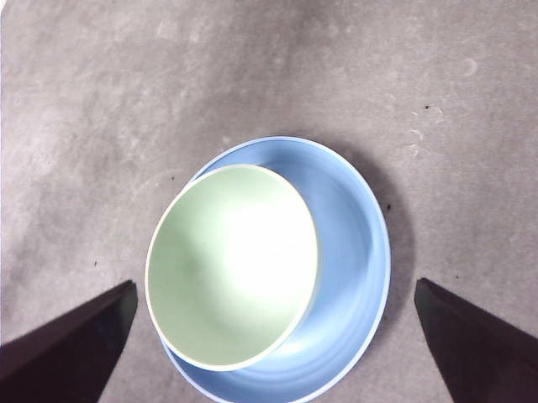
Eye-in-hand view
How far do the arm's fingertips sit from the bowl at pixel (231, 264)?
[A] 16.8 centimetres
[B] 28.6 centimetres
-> A
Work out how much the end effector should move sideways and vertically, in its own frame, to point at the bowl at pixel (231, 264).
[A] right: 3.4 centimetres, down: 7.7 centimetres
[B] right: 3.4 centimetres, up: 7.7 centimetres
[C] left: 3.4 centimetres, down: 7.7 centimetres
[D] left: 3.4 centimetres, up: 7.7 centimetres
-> C
